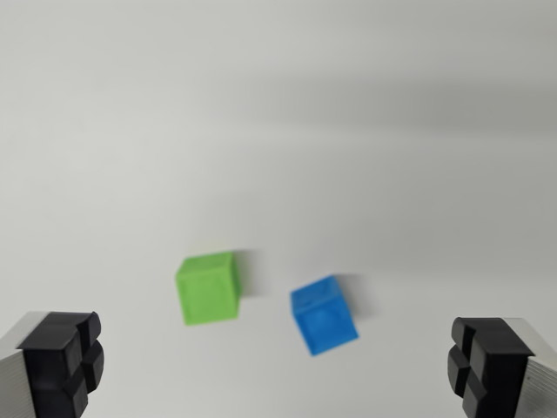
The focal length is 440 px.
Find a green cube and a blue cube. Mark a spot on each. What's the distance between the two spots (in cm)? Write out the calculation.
Green cube: pixel (210, 286), depth ≈ 43.3 cm
Blue cube: pixel (323, 313), depth ≈ 44.9 cm
Gap in the image plane ≈ 11.6 cm
Depth gap = 44.9 − 43.3 = 1.6 cm
Straight-line distance = √(gap in the image plane² + depth gap²) = √(11.6² + 1.6²) = 11.7 cm
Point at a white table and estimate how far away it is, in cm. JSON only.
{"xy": [278, 112], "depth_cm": 45.0}
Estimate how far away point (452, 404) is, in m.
0.531
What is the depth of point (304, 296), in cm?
47.2
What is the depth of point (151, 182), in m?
0.461
